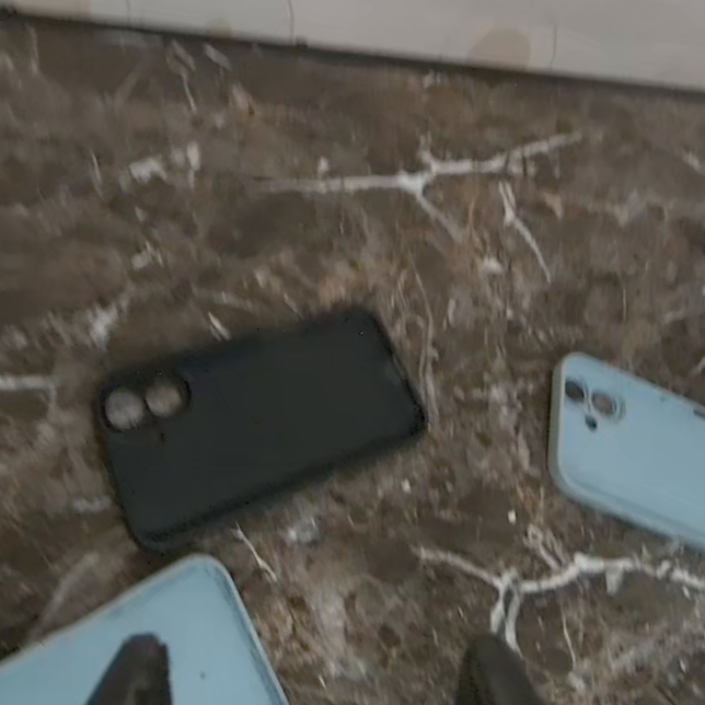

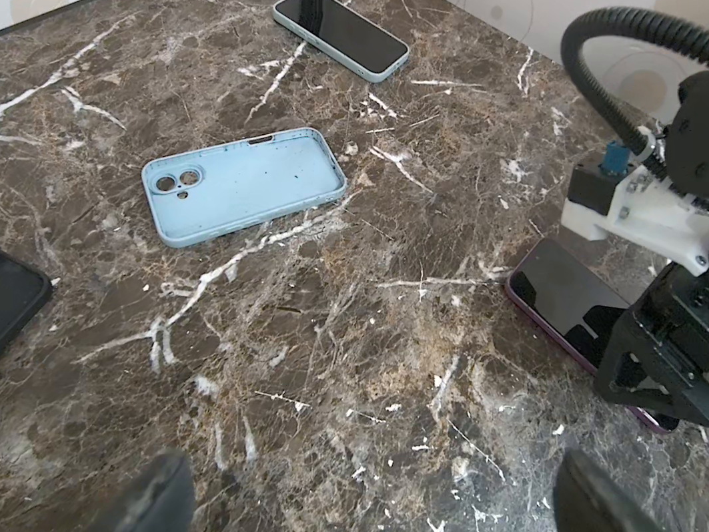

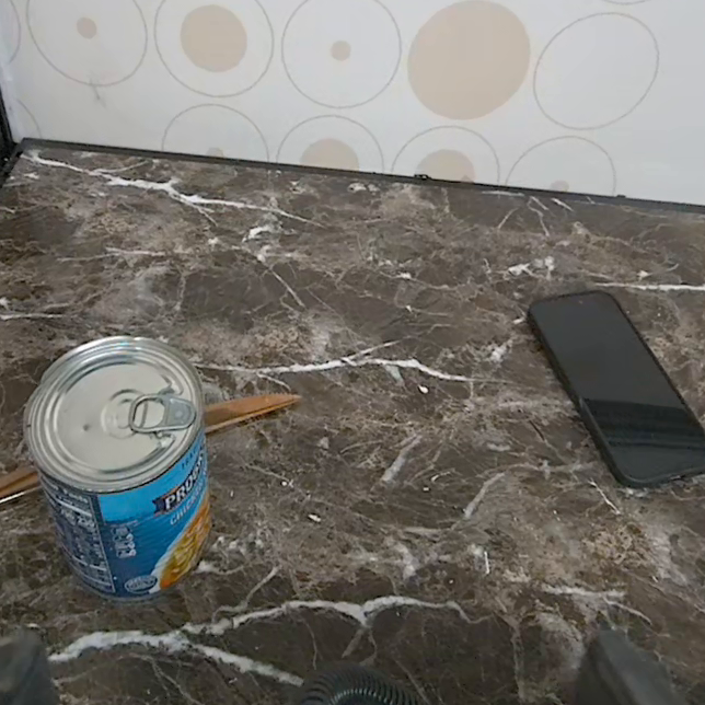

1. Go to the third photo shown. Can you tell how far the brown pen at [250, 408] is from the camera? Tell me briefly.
I'd say 49.2 cm.
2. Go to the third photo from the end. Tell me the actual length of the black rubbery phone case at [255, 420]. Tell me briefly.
Around 15.1 cm, longest side.
